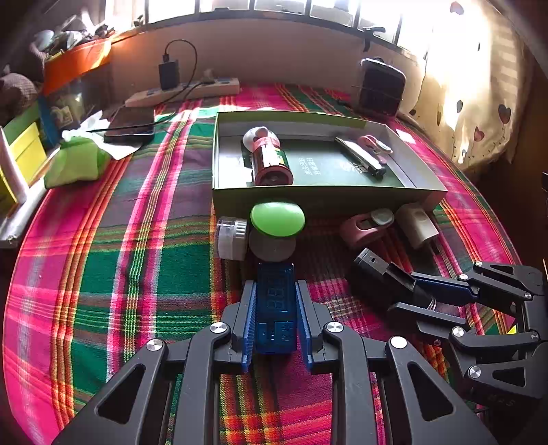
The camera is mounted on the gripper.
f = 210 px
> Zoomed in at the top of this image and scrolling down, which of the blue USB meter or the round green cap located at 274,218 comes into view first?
the round green cap
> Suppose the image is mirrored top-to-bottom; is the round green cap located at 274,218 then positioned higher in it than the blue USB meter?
no
